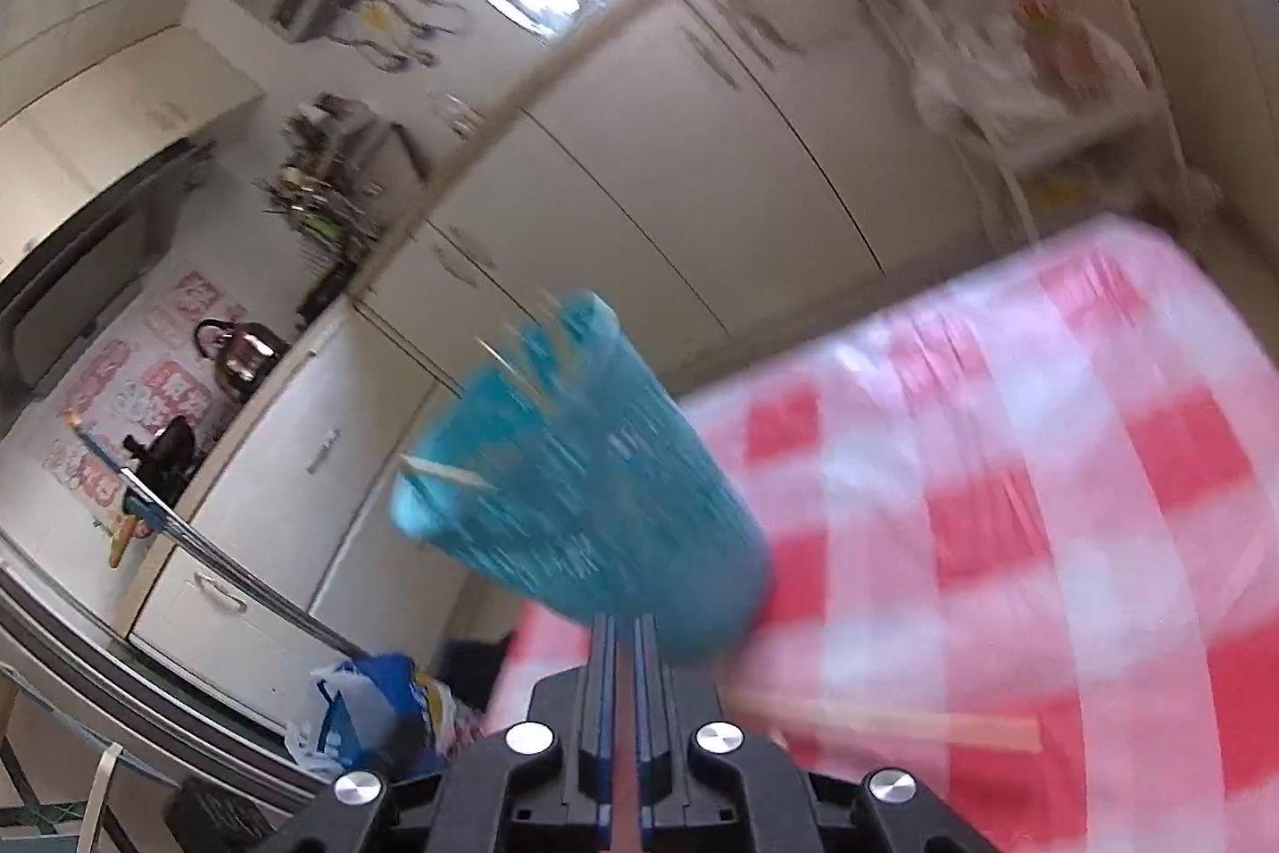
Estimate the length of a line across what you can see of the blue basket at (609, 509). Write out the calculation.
Actual size: about 10.4 cm
Edges: (494, 579), (699, 439)
Apparent size = sqrt((699 - 494)^2 + (579 - 439)^2) = 248 px
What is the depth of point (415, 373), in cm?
141.9
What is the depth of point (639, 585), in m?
0.225
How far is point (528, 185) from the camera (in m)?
0.968
